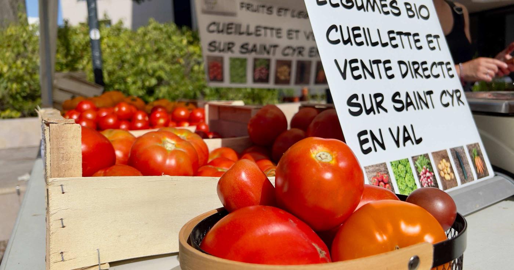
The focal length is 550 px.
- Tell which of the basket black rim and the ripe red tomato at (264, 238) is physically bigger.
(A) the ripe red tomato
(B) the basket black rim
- B
